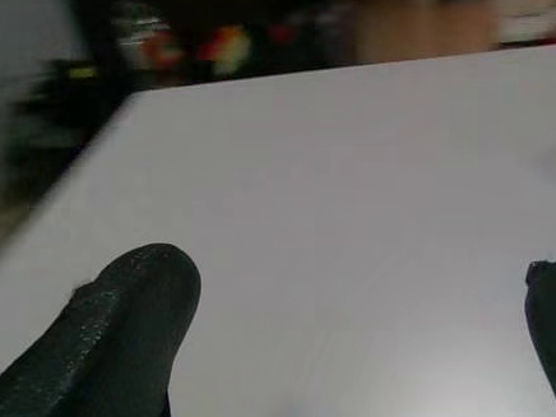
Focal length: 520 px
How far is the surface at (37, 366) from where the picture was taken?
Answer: roughly 0.064 m
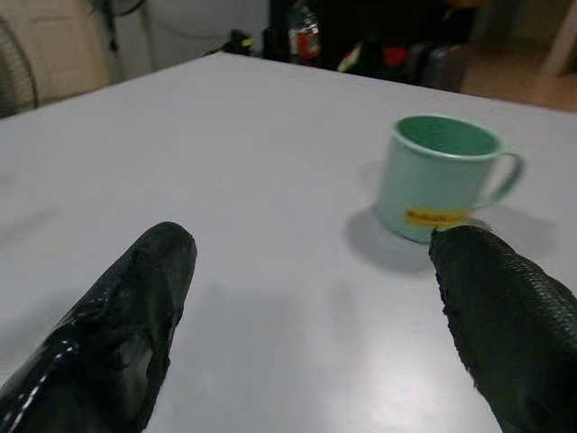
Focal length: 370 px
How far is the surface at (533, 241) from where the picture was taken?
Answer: roughly 0.292 m
